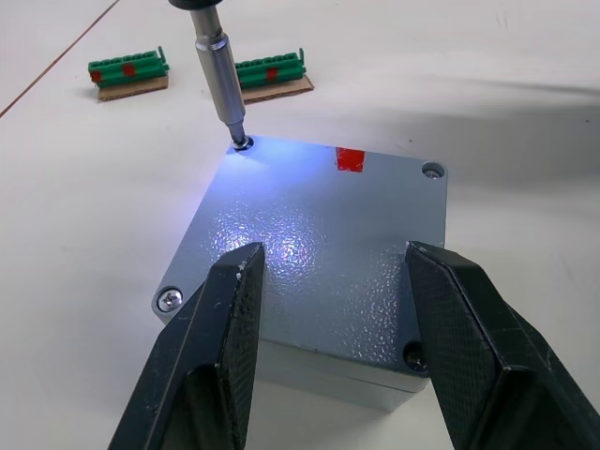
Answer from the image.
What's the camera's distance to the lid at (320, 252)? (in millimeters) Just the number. 105
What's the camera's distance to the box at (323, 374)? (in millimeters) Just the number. 101
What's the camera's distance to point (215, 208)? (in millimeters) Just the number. 117
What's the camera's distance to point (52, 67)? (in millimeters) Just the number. 277
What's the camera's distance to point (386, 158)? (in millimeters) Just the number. 125
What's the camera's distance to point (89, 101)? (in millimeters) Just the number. 249
